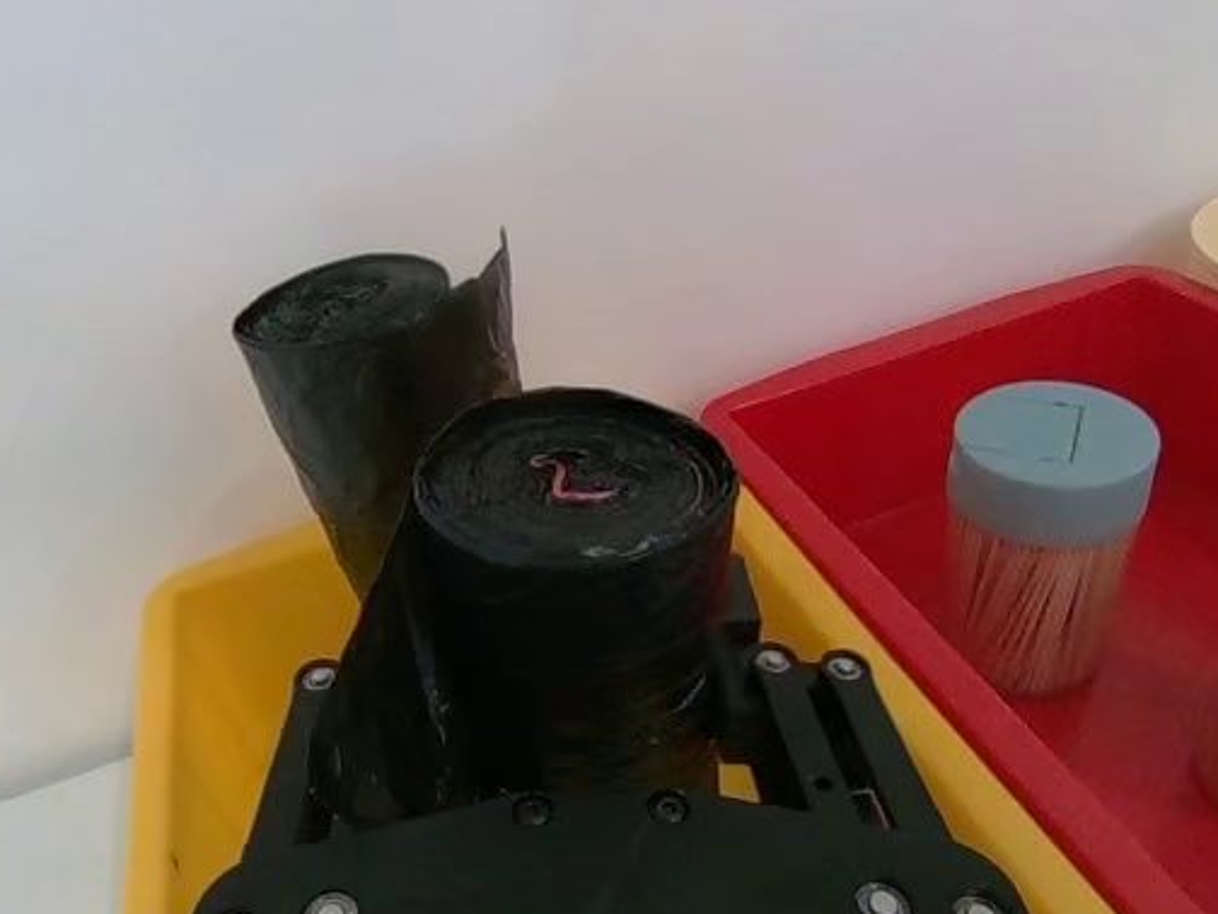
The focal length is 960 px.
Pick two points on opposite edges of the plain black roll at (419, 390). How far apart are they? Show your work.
Real size ≈ 5.7 cm
Edges: (288, 455), (512, 345)
Size in pixels = √((512 - 288)² + (455 - 345)²) = 250 px
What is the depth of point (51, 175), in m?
0.22
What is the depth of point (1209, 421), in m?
0.34
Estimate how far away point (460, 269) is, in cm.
27.9
